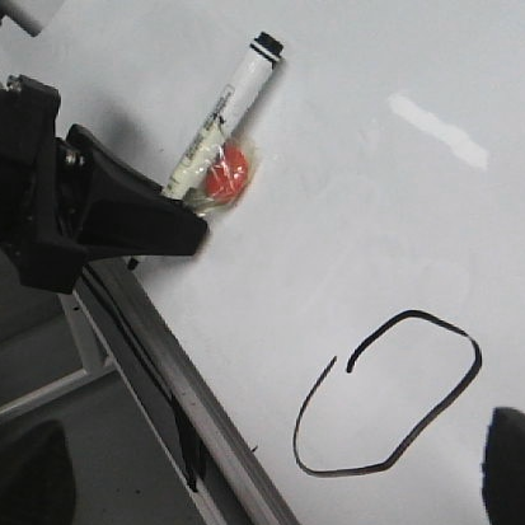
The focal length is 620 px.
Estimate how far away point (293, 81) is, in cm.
29.8
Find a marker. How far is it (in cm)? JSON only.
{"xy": [263, 56], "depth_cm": 29.0}
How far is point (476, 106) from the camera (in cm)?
23.7
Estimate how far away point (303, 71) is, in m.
0.29
